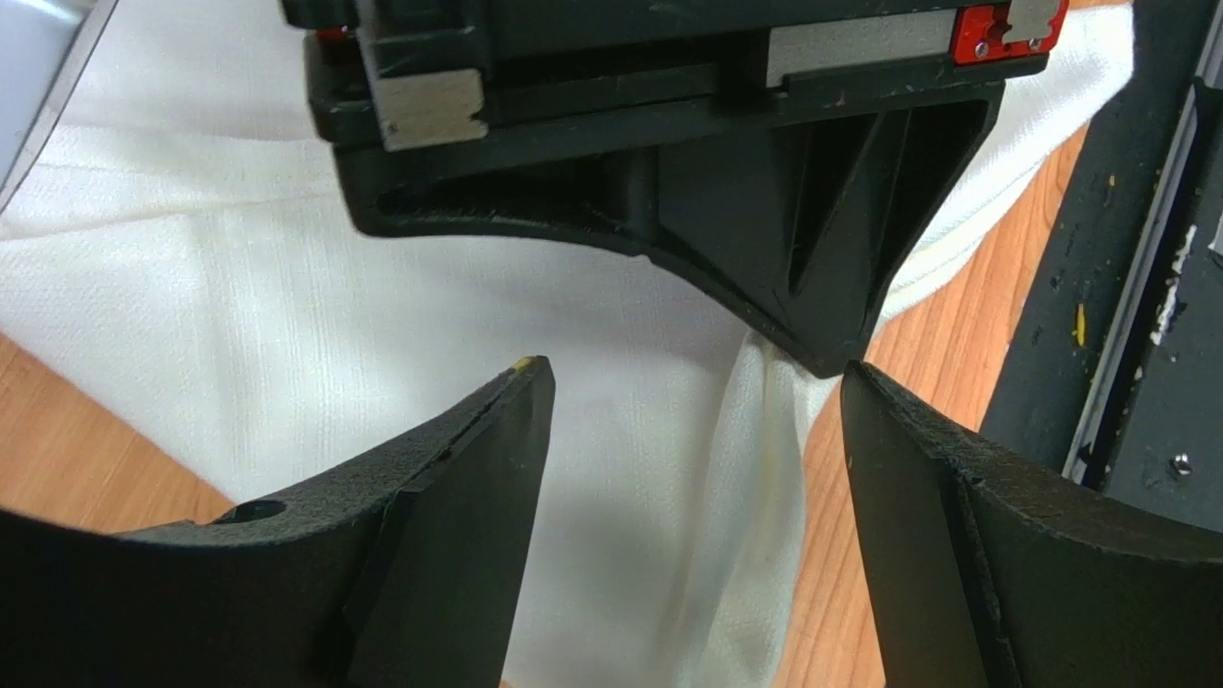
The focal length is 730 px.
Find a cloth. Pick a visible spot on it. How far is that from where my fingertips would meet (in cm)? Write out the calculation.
Where the fingertips would meet: pixel (696, 384), depth: about 14.9 cm
Cloth: pixel (272, 336), depth: about 18.5 cm
Forward = object depth - fingertip depth = 18.5 - 14.9 = 3.6 cm
Right of the fingertips: about -10.8 cm
Down from the fingertips: about -0.7 cm
Straight-line distance = sqrt(forward^2 + right^2 + down^2) = sqrt(3.6^2 + (-10.8)^2 + (-0.7)^2) = 11.4 cm
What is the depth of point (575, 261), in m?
0.194
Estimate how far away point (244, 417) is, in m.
0.181
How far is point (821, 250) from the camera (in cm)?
14.1
